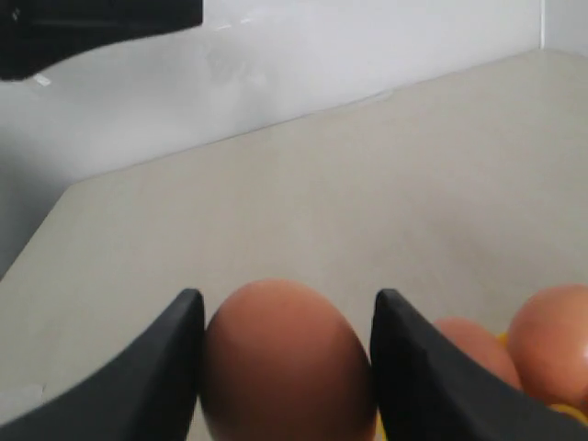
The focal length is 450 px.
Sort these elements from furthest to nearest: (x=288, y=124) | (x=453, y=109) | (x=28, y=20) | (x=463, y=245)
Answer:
1. (x=288, y=124)
2. (x=453, y=109)
3. (x=463, y=245)
4. (x=28, y=20)

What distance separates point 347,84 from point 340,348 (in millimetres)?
563

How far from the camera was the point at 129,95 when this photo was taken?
0.594 metres

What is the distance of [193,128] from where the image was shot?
24.78 inches

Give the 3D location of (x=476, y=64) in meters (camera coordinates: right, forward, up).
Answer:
(0.258, 0.640, 0.192)

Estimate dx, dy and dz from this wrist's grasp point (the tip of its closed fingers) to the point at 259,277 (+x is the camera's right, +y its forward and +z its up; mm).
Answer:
(-24, 224, -26)

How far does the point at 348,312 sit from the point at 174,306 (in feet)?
0.650

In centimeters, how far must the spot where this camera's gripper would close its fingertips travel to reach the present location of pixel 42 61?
11.9

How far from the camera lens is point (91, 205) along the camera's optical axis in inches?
22.02

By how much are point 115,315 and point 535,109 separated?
449mm

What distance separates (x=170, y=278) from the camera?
1.233 feet

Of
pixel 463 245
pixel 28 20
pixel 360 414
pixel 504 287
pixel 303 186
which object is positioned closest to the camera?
pixel 360 414

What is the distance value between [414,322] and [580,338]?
9.8 cm

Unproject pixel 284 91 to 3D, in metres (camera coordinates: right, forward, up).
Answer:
(-0.011, 0.620, 0.151)

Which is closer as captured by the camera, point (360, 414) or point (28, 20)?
point (360, 414)

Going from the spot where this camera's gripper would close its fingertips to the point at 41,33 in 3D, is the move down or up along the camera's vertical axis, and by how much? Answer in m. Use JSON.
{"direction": "up", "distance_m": 0.086}

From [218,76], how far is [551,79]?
1.335ft

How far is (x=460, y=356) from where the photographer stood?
87 mm

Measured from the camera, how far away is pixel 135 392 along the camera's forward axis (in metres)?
0.073

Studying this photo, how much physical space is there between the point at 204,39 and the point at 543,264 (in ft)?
1.512

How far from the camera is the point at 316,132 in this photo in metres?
0.580

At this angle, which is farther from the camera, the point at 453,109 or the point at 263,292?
the point at 453,109

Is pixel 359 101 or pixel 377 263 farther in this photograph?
pixel 359 101

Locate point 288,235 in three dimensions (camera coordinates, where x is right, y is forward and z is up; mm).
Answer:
(-3, 386, -29)

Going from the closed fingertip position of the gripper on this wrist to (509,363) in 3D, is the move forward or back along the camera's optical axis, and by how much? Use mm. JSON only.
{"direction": "forward", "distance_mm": 41}

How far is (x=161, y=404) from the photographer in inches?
3.27

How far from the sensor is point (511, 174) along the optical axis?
0.381 metres
